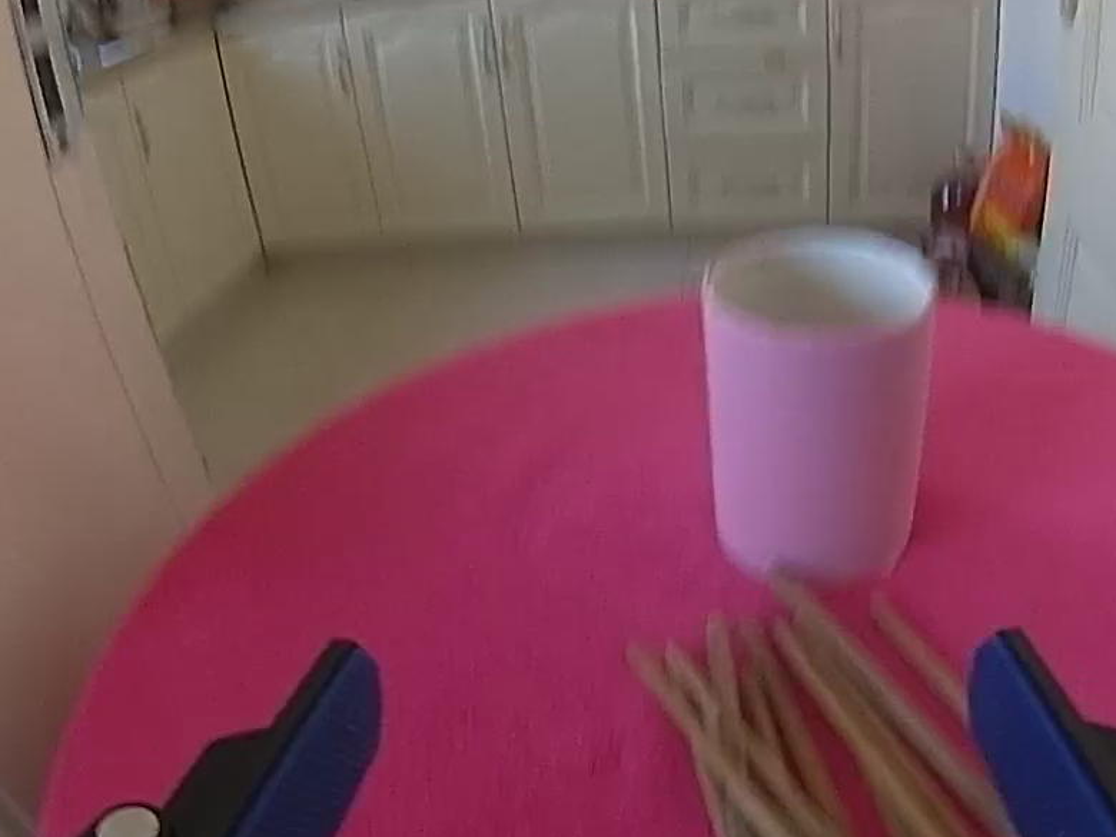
The pink cylindrical cup sits toward which compass direction, east or west, if this photo was taken with the camera level and looking south? -> west
Say someone nudges the pink cylindrical cup straight away from the middle of the picture. Would it slide left or right? -> right
